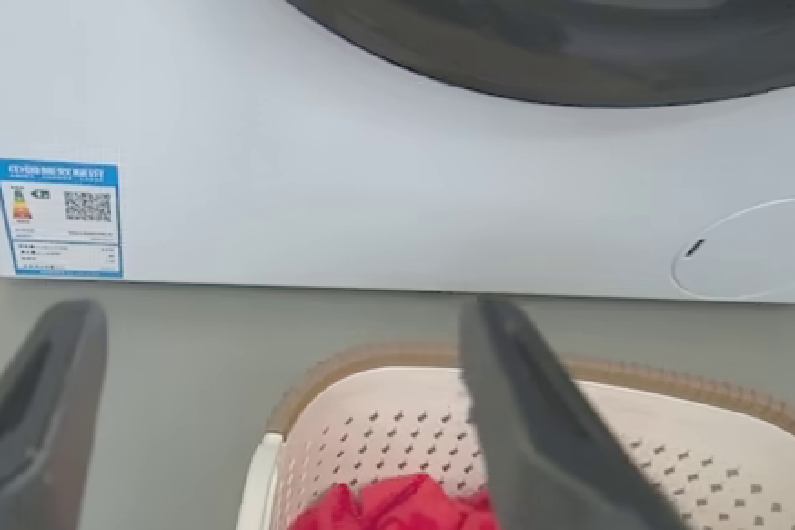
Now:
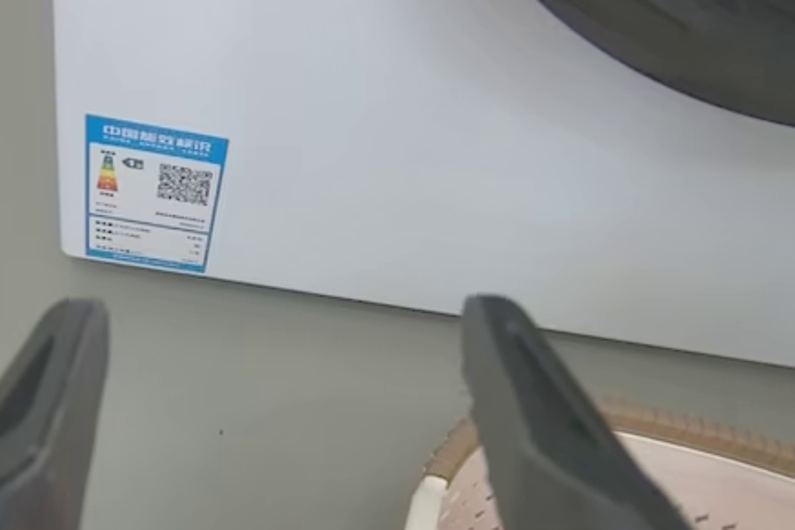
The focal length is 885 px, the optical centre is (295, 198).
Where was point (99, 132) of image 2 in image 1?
[5, 171]
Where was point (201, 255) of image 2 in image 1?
[116, 263]
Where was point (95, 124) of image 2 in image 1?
[0, 165]
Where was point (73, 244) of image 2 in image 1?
[3, 266]
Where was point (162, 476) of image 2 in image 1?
[99, 456]
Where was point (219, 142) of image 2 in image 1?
[109, 169]
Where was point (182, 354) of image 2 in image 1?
[110, 350]
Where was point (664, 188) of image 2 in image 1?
[491, 163]
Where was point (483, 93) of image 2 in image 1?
[317, 104]
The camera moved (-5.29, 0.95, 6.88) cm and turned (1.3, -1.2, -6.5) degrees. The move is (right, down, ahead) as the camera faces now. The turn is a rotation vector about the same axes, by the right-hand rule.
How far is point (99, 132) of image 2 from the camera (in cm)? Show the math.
In image 1: (5, 171)
Lens distortion: small
Corrected for the turn = (5, 171) rotated by (-1.3, 1.2, 6.5) degrees = (29, 160)
Parallax in x = 29 - 99 = -70 px
Pixels from centre = 29 - 295 = -266 px
Depth = (focal length × move right - pixels from centre × move ahead) / parallax = (885 × (-5.29) - (-266) × 6.88) / (-70) = (-4681.65 - (-1830.08)) / (-70) = -2851.57 / (-70) = 40.7 cm
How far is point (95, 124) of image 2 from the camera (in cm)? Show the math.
In image 1: (0, 165)
Lens distortion: small
Corrected for the turn = (0, 165) rotated by (-1.3, 1.2, 6.5) degrees = (25, 153)
Parallax in x = 25 - 95 = -70 px
Pixels from centre = 25 - 295 = -270 px
Depth = (focal length × move right - pixels from centre × move ahead) / parallax = (885 × (-5.29) - (-270) × 6.88) / (-70) = (-4681.65 - (-1857.6)) / (-70) = -2824.05 / (-70) = 40.3 cm
